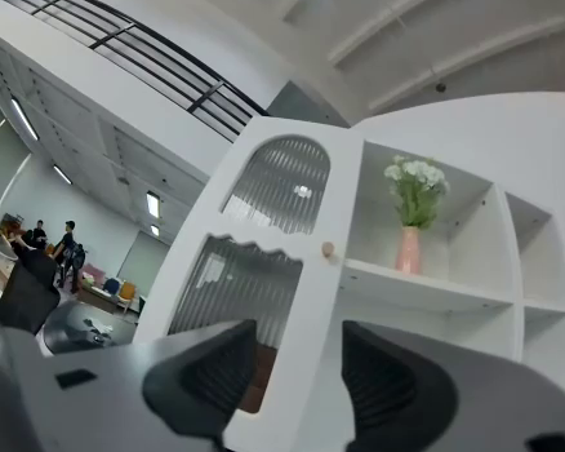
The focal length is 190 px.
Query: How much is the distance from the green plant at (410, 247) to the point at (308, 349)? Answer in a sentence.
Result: The real-world distance between the green plant at (410, 247) and the point at (308, 349) is approximately 29.7cm.
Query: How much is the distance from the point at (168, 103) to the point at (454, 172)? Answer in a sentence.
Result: The real-world distance between the point at (168, 103) and the point at (454, 172) is approximately 217.1cm.
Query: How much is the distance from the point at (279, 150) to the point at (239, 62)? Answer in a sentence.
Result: The real-world distance between the point at (279, 150) and the point at (239, 62) is approximately 310.8cm.
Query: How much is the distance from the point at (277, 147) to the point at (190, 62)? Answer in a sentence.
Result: The real-world distance between the point at (277, 147) and the point at (190, 62) is approximately 261.5cm.
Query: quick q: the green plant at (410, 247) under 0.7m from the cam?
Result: Yep
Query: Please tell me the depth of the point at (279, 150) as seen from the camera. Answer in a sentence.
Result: In camera coordinates, the point at (279, 150) has a depth of 42.5cm.
